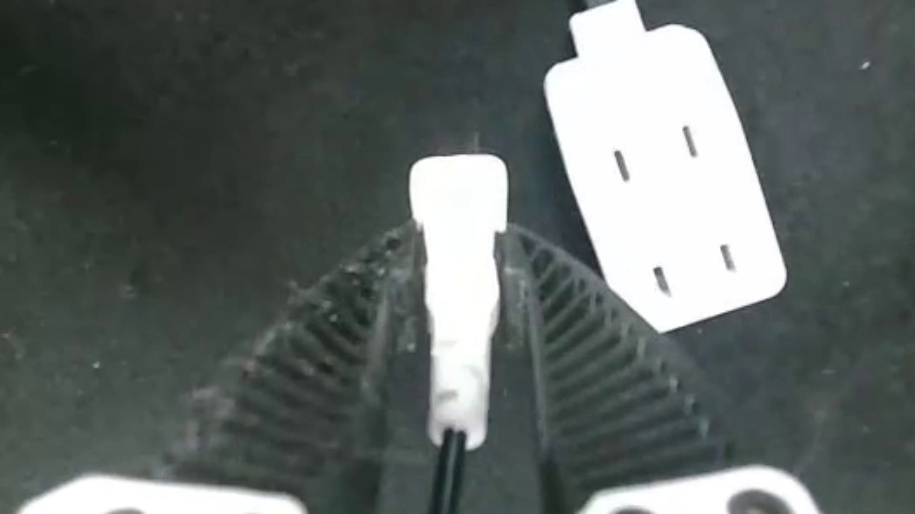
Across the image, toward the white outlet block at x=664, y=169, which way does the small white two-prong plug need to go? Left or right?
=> Right.
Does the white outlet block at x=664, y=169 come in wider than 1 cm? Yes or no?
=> Yes.
